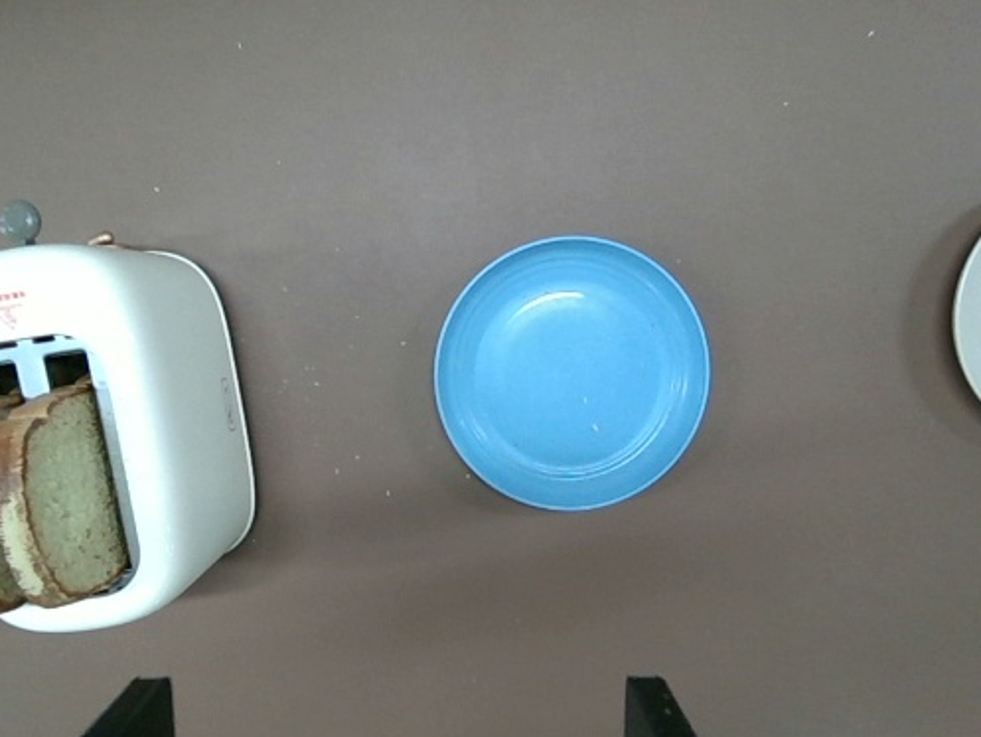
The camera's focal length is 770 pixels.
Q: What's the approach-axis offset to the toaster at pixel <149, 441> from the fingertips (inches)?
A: 10.6 in
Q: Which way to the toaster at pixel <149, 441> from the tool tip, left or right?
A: left
